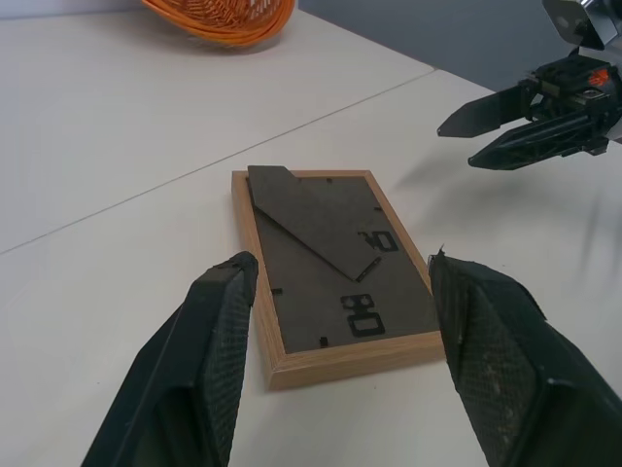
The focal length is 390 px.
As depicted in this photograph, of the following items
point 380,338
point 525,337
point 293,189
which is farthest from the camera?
point 293,189

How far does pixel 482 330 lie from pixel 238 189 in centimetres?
22.8

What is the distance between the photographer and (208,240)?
0.272m

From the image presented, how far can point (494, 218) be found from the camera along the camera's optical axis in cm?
34.1

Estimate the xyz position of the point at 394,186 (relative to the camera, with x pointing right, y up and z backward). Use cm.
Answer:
(7.6, 4.5, -35.0)

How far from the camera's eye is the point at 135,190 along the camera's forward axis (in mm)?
292

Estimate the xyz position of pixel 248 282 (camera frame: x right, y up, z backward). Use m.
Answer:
(-0.015, -0.011, -0.093)

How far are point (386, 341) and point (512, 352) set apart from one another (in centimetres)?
14.9

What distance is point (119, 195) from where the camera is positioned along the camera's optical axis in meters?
0.286

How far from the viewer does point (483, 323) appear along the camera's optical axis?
0.238 feet

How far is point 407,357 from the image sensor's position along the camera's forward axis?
215mm

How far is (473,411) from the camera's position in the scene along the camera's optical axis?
0.077 meters

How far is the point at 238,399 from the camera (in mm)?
82

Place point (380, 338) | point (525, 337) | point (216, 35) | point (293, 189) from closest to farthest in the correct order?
point (525, 337), point (380, 338), point (293, 189), point (216, 35)

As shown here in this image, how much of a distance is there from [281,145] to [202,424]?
331mm

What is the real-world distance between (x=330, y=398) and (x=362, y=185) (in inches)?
6.55

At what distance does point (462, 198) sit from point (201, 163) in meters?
0.236

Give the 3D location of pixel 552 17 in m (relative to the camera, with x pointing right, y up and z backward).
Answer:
(0.169, 0.154, -0.265)

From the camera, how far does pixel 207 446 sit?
2.53 inches

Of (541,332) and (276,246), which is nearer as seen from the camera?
(541,332)

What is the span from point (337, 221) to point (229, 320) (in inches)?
7.52

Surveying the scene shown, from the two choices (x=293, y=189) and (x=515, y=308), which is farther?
(x=293, y=189)

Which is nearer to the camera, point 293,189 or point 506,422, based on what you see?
point 506,422
